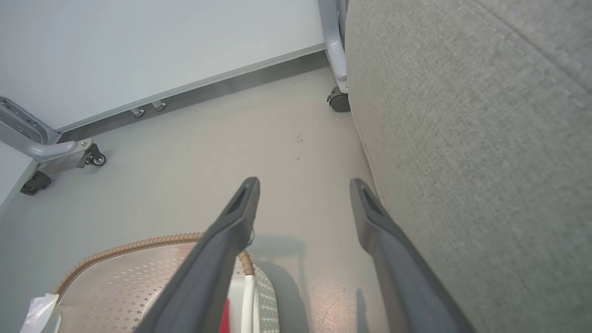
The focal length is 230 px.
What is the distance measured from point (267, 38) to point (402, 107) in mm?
529

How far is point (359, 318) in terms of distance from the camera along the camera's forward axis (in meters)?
0.320

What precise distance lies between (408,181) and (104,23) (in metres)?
0.726

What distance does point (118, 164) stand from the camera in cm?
67.3

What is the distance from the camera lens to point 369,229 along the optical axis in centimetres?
8.4

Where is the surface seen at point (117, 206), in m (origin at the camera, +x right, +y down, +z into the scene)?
(-0.461, 0.108, 0.576)

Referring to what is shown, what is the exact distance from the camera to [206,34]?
0.561 m

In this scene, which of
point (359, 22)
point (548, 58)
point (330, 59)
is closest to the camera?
point (548, 58)

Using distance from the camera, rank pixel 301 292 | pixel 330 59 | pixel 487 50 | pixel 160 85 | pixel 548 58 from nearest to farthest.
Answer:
pixel 548 58 → pixel 487 50 → pixel 301 292 → pixel 330 59 → pixel 160 85

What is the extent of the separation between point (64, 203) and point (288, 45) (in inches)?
31.11

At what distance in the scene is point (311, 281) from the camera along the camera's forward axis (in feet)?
1.190

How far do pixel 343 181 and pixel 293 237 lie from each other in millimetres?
142

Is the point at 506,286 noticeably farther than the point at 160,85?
No

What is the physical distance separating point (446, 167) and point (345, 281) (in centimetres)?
28.9

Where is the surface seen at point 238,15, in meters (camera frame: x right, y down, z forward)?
(-0.136, -0.358, 0.536)

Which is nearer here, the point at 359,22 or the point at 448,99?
the point at 448,99

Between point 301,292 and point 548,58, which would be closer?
point 548,58

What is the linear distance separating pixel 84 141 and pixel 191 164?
364 millimetres

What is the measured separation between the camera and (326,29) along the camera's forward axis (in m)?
0.566

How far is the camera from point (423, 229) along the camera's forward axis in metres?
0.157

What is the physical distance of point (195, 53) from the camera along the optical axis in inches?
23.48

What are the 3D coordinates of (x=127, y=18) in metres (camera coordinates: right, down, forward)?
(-0.393, -0.344, 0.513)

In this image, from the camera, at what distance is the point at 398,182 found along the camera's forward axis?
0.192 m
